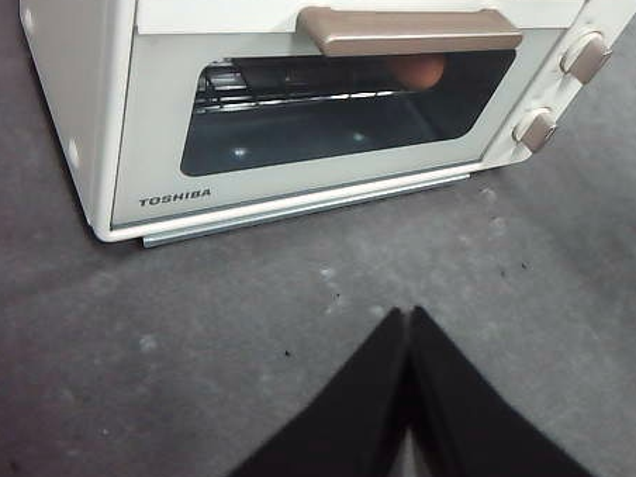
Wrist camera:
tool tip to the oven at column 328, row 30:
207 millimeters
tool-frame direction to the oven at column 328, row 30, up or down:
up
